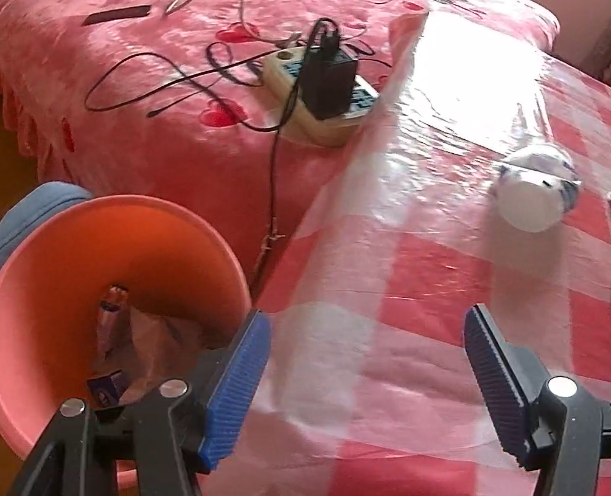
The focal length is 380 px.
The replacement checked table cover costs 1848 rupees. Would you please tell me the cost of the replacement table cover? The replacement table cover costs 1848 rupees.
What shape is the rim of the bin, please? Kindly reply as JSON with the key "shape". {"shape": "round"}
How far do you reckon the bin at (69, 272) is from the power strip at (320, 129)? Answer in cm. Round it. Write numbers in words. Twenty-eight centimetres
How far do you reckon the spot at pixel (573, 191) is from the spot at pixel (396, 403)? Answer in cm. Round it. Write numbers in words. Eighteen centimetres
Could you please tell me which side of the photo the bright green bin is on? It's on the left, but it's orange-red.
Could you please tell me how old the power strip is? Sorry, the photo can't show its age.
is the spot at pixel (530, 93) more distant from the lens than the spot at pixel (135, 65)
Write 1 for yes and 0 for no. 0
